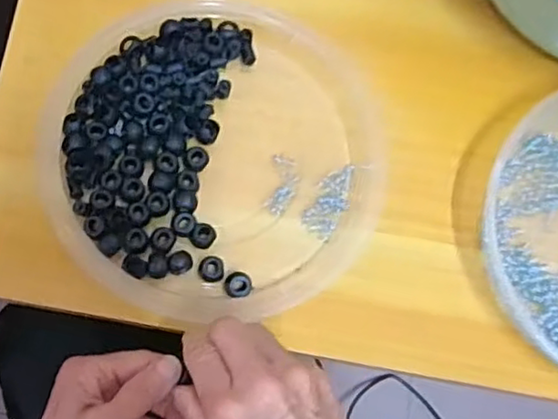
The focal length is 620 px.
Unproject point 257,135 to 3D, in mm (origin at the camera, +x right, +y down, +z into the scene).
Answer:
(-19, -52, 464)

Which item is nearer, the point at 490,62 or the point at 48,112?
the point at 48,112

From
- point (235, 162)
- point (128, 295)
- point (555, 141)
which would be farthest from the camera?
point (555, 141)

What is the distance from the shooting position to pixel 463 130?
1.658 ft

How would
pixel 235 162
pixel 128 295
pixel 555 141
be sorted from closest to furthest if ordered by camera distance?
pixel 128 295 < pixel 235 162 < pixel 555 141

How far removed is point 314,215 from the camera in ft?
1.48

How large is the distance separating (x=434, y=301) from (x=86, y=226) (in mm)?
246

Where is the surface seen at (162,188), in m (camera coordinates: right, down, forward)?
(-0.082, -0.015, 0.430)

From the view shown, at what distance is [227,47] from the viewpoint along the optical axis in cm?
47.4

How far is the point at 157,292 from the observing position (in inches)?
16.28

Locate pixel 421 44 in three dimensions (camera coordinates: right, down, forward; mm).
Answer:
(100, -121, 523)

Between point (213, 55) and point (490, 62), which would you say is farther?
point (490, 62)

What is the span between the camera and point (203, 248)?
0.42 m

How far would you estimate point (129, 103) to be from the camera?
1.451ft

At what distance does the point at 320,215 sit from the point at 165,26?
0.18m

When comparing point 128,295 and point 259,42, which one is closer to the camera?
point 128,295

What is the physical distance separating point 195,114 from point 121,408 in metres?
0.22

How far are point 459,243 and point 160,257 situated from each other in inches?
8.35

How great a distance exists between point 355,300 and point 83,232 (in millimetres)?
194

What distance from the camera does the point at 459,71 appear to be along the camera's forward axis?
518mm

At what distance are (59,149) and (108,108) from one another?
4.7 cm

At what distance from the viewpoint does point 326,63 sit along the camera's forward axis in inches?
19.52

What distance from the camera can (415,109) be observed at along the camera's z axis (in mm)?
508
